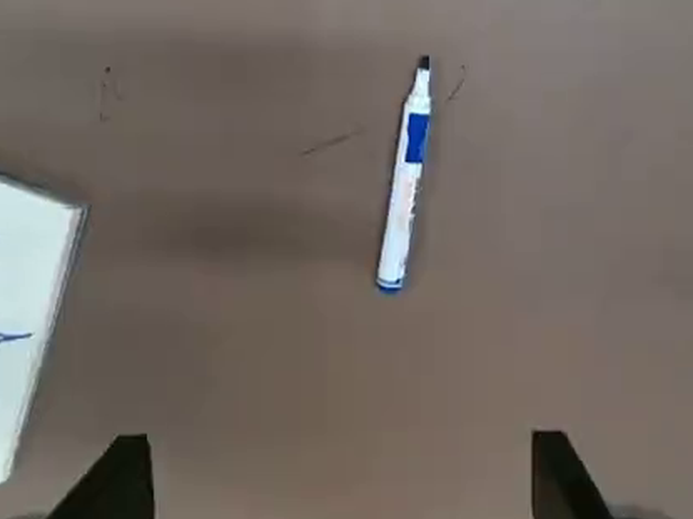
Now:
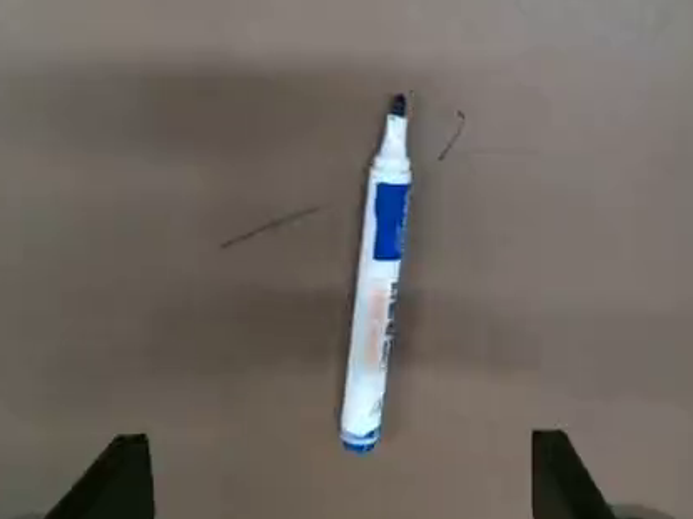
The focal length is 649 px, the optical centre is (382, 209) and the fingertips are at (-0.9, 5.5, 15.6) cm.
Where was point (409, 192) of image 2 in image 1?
[430, 120]
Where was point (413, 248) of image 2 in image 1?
[430, 158]
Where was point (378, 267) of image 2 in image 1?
[408, 167]
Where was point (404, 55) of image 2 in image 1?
[428, 29]
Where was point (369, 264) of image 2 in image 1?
[403, 165]
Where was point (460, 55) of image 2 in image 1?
[464, 30]
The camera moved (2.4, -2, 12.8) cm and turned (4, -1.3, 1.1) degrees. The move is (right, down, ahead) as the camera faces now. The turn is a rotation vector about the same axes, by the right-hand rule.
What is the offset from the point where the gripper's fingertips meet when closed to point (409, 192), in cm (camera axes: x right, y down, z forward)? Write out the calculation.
In image 1: (430, 120)
Lens distortion: small
With the camera's turn undone = (430, 120) rotated by (-4, 1.3, -1.1) degrees = (443, 165)
Parallax in x = 443 - 409 = 34 px
Pixels from centre = 443 - 382 = 61 px
Depth = (focal length * move right - pixels from centre * move ahead) / parallax = (649 * 2.4 - 61 * 12.8) / 34 = (1557.6 - 780.8) / 34 = 776.8 / 34 = 22.8 cm
Right of the camera = (x - centre x) * depth / focal length = (409 - 382) * 22.8 / 649 = 0.9 cm
Down from the camera = (y - centre y) * depth / focal length = (192 - 209) * 22.8 / 649 = -0.6 cm
From the fingertips = (right, down, depth) - fingertips = (0.9, -0.6, 22.8) - (-0.9, 5.5, 15.6) = (1.8, -6.1, 7.2) cm
Between the fingers? no
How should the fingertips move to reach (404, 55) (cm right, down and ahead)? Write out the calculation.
In image 1: (428, 29)
Lens distortion: small
With the camera's turn undone = (428, 29) rotated by (-4, 1.3, -1.1) degrees = (439, 76)
Parallax in x = 439 - 404 = 35 px
Pixels from centre = 439 - 382 = 57 px
Depth = (focal length * move right - pixels from centre * move ahead) / parallax = (649 * 2.4 - 57 * 12.8) / 35 = (1557.6 - 729.6) / 35 = 828 / 35 = 23.7 cm
Right of the camera = (x - centre x) * depth / focal length = (404 - 382) * 23.7 / 649 = 0.8 cm
Down from the camera = (y - centre y) * depth / focal length = (55 - 209) * 23.7 / 649 = -5.6 cm
From the fingertips = (right, down, depth) - fingertips = (0.8, -5.6, 23.7) - (-0.9, 5.5, 15.6) = (1.7, -11.1, 8.1) cm
Between the fingers? no
